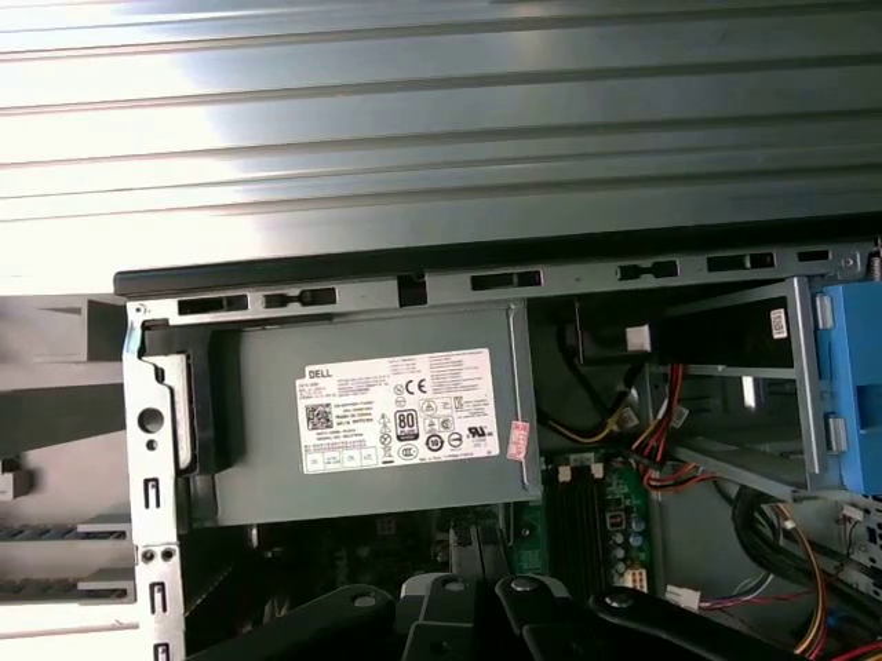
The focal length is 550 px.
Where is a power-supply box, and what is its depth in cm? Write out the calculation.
Pixel: (374, 415)
Edges: (240, 424), (532, 399)
Size in the image = √((532 − 240)² + (424 − 399)²) = 293 px
Real size ≈ 11.6 cm
Depth = focal length × real size / size in the image = 550 × 11.6 / 293 = 21.8 cm
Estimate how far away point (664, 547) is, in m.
0.368
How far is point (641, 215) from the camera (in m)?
0.380
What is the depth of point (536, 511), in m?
0.353
